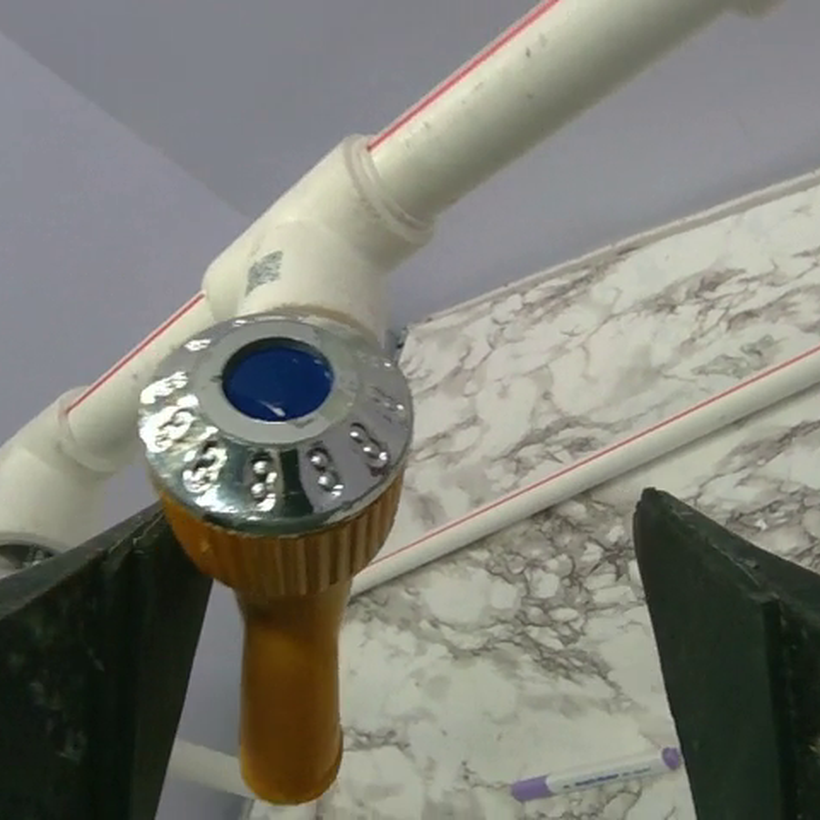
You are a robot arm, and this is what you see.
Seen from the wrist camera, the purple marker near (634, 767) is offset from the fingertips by 4.7 inches to the right.
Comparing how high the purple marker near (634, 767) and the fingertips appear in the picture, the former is lower.
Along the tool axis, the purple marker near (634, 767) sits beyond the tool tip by 1.8 inches.
